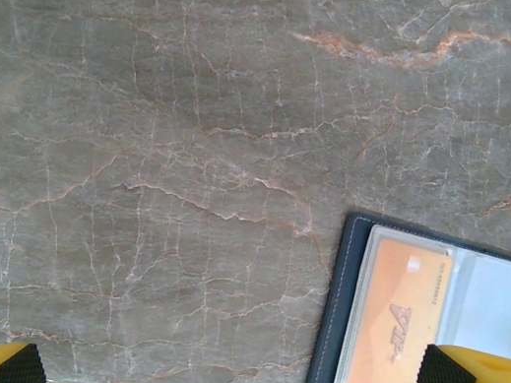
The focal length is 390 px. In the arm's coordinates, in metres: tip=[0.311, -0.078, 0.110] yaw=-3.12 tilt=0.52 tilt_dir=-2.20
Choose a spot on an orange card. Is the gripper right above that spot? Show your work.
Orange card: pixel (406, 291)
Going straight down, the gripper lands at: (164, 282)
Offset right in the image ~ 0.135 m
Offset up in the image ~ -0.014 m
Image right, in the arm's axes = (cos(yaw), sin(yaw)) = (cos(-3.12), sin(-3.12)) = (-1.000, -0.022)
Image up, in the arm's axes = (-sin(yaw), cos(yaw)) = (0.022, -1.000)
Move = offset right * image right + offset up * image up = 0.135 * (-1.000, -0.022) + (-0.014) * (0.022, -1.000) = (-0.135, 0.011) m
New position = tip + move = (0.311, -0.078) + (-0.135, 0.011) = (0.176, -0.067) m
Length of the move = sqrt((-0.135)**2 + 0.011**2) = 0.135 m
Lined up (within 0.02 m)? 0.135 >= 0.02, so no
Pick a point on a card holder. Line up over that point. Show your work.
Card holder: pixel (491, 326)
Going straight down, the gripper lands at: (164, 282)
Offset right in the image ~ 0.199 m
Offset up in the image ~ -0.040 m
Image right, in the arm's axes = (cos(yaw), sin(yaw)) = (cos(-3.12), sin(-3.12)) = (-1.000, -0.022)
Image up, in the arm's axes = (-sin(yaw), cos(yaw)) = (0.022, -1.000)
Move = offset right * image right + offset up * image up = 0.199 * (-1.000, -0.022) + (-0.040) * (0.022, -1.000) = (-0.200, 0.036) m
New position = tip + move = (0.311, -0.078) + (-0.200, 0.036) = (0.111, -0.042) m
Length of the move = sqrt((-0.200)**2 + 0.036**2) = 0.203 m
Lined up already (within 0.02 m)? 0.203 >= 0.02, so no
